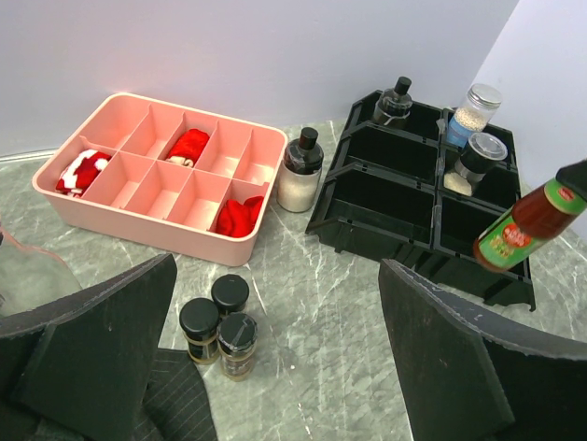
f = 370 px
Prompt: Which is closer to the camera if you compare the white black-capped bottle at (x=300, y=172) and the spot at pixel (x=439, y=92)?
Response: It looks like the white black-capped bottle at (x=300, y=172) is nearer.

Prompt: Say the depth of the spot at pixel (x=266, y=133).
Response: It's roughly 607 mm from the lens.

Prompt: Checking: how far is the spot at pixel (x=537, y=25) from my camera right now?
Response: 693 mm or so.

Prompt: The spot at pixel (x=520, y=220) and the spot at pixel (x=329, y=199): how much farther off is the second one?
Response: About 184 mm.

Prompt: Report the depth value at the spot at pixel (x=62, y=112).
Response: The spot at pixel (x=62, y=112) sits about 590 mm away.

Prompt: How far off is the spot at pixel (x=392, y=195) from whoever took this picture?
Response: I'd say 595 mm.

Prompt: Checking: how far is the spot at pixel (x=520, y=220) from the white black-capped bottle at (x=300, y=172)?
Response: Best guess: 286 mm.

